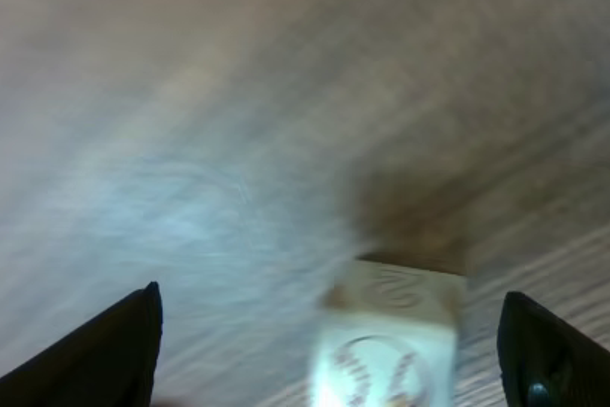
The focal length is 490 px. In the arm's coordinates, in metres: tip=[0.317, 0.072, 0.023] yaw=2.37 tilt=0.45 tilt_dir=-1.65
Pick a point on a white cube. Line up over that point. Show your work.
White cube: pixel (385, 354)
Where the gripper would land: (345, 291)
Gap right in the image ≈ 0.011 m
Gap up in the image ≈ -0.010 m
Image right, in the arm's axes = (cos(yaw), sin(yaw)) = (cos(2.37), sin(2.37)) = (-0.717, 0.697)
Image up, in the arm's axes = (-sin(yaw), cos(yaw)) = (-0.697, -0.717)
Move = gap right * image right + gap up * image up = 0.011 * (-0.717, 0.697) + (-0.010) * (-0.697, -0.717) = (-0.001, 0.015) m
Goal = tip + move = (0.317, 0.072) + (-0.001, 0.015) = (0.316, 0.087) m
Length of the move = sqrt((-0.001)^2 + 0.015^2) = 0.015 m
Lined up before moving (within 0.02 m)? 0.015 < 0.02, so yes
